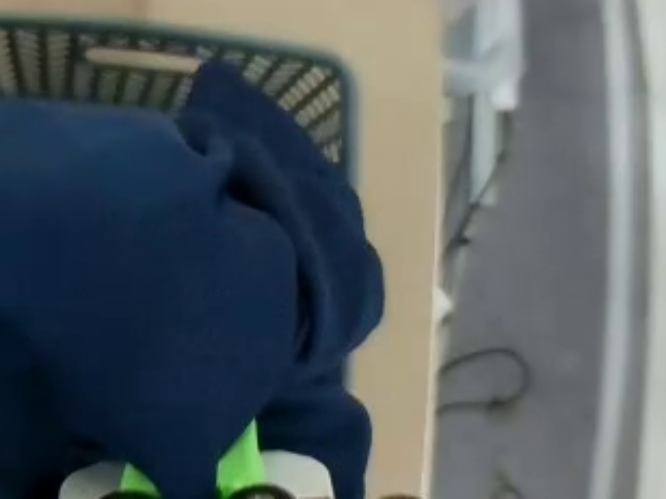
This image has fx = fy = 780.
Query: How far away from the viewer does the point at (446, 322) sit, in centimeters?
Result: It's about 157 cm away.
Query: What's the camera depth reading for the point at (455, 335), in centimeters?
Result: Estimated at 158 cm.
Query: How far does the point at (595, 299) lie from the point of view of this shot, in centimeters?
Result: About 170 cm.
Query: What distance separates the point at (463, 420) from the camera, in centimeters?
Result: Roughly 157 cm from the viewpoint.
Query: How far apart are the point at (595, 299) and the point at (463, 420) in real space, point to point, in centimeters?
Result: Looks like 42 cm.
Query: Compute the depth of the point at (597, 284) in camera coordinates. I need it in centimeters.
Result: About 171 cm.
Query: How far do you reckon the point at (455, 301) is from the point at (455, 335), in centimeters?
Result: That's roughly 7 cm.
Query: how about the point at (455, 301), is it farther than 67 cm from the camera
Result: yes
